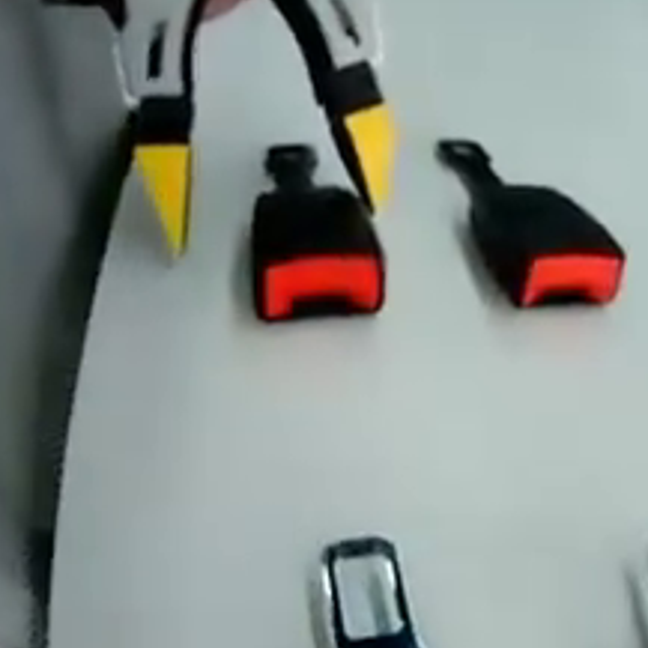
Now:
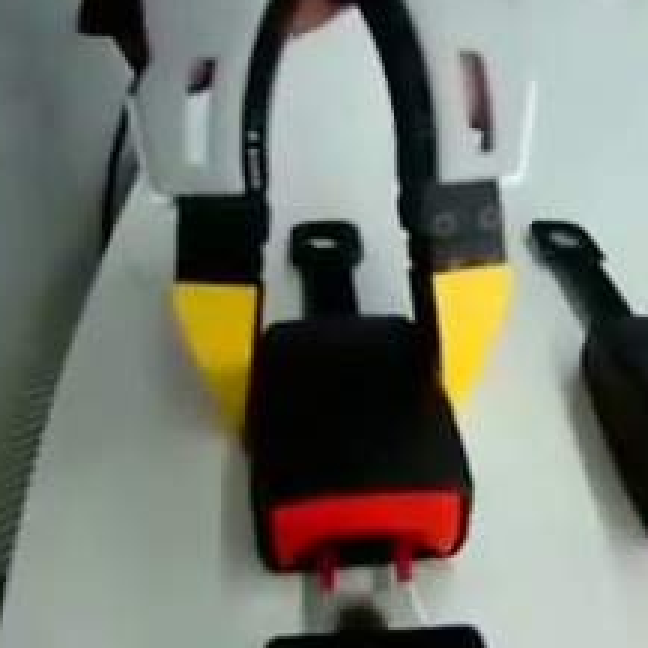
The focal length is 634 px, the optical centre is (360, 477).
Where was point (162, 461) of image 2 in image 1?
[185, 279]
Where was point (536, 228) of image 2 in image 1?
[442, 144]
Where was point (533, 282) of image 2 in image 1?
[437, 176]
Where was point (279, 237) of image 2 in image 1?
[258, 151]
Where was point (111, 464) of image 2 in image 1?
[150, 284]
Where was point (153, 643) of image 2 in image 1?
[186, 370]
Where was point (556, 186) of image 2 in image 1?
[462, 118]
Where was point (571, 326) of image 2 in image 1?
[464, 199]
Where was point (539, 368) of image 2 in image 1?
[439, 222]
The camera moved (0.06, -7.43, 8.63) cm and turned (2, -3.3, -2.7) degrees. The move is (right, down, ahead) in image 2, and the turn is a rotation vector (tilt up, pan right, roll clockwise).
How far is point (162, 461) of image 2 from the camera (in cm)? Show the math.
Same point in image 1: (185, 279)
Lens distortion: too large to triangulate
Depth by eye ≈ 17.6 cm
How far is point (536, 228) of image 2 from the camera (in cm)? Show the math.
Same point in image 1: (442, 144)
Lens distortion: too large to triangulate
Depth by eye ≈ 24.7 cm
